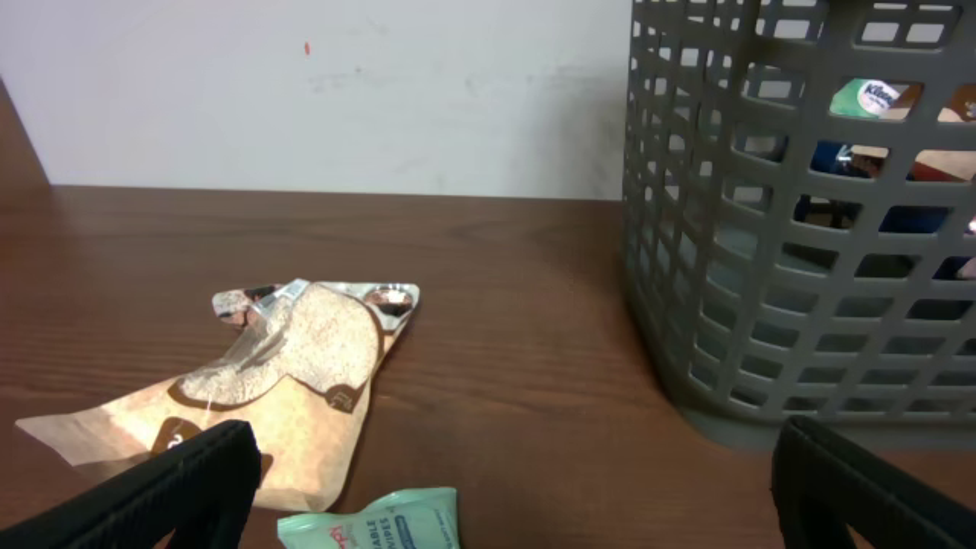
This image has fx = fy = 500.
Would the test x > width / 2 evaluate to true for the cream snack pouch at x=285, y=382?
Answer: no
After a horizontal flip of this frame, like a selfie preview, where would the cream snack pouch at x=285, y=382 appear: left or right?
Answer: right
